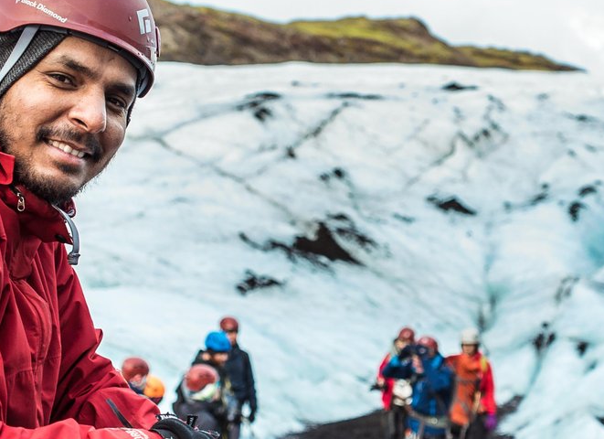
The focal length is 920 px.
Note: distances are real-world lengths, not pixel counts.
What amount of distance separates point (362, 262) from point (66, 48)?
19.8 m

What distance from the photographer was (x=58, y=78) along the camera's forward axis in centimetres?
227

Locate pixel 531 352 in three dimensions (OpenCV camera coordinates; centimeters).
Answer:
(458, 268, 1893)

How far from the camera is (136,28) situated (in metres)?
2.36

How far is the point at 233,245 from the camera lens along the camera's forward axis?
66.6ft

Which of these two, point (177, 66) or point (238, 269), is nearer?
point (238, 269)

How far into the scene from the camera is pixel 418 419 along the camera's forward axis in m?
11.0

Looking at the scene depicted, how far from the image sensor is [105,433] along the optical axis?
175cm

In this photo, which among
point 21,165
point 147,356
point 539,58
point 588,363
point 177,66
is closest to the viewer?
point 21,165

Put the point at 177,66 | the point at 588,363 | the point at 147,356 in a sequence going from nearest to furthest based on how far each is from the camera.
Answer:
the point at 147,356 < the point at 588,363 < the point at 177,66

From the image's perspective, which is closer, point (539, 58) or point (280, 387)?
point (280, 387)

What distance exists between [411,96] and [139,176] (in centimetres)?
1221

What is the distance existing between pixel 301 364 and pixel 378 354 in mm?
2378

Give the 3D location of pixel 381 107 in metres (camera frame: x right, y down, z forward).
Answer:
(2.44, -3.49, 29.24)

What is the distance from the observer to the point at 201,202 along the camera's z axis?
21.4 m

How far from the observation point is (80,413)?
99.0 inches

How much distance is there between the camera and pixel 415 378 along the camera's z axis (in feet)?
36.7

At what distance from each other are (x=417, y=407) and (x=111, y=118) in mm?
9194

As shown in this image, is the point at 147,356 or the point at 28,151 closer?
the point at 28,151

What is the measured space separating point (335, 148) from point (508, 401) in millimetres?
10752

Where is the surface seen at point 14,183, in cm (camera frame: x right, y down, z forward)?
(-68, -9, 211)

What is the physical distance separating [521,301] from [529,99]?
12.8 m

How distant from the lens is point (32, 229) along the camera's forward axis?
2181 mm
